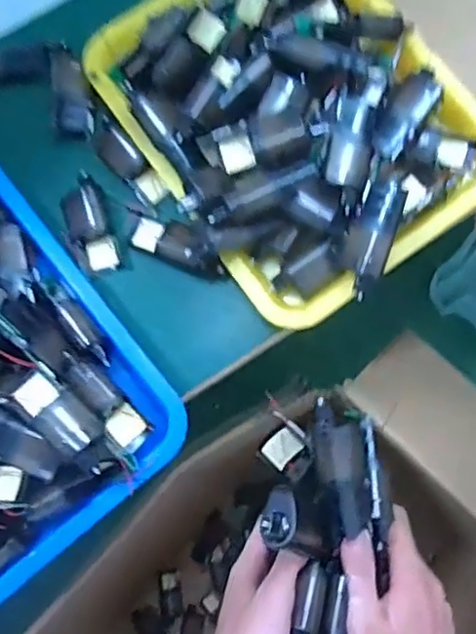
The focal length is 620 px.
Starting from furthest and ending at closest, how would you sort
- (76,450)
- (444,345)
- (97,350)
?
(444,345) → (97,350) → (76,450)

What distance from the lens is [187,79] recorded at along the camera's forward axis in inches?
21.01

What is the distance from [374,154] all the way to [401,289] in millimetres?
931

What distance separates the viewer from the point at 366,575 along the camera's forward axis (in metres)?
0.429

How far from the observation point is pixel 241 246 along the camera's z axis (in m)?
0.517

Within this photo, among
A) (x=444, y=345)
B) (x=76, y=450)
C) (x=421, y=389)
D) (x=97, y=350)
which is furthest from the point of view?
(x=444, y=345)

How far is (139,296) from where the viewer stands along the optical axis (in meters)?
0.566

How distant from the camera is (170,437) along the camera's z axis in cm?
50.7

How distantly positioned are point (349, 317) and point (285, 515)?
1.069 m

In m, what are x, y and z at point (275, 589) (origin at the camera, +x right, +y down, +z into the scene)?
(0.026, 0.180, 0.424)

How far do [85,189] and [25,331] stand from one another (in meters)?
0.140

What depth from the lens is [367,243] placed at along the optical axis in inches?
19.43

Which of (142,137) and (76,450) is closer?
(76,450)

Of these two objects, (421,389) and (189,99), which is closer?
(189,99)

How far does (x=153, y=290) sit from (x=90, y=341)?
8.3cm

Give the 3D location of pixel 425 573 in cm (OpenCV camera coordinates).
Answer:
(13.4, 18.1, 44.5)

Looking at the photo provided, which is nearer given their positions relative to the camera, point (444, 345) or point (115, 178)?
point (115, 178)

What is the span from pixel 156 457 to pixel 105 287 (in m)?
0.154

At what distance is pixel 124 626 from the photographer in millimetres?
1180

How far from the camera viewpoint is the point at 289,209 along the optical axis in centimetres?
49.9

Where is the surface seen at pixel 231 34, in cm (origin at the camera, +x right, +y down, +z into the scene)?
(-0.5, -25.2, 54.0)

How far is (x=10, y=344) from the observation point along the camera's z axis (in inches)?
19.20

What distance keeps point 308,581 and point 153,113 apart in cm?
38.9
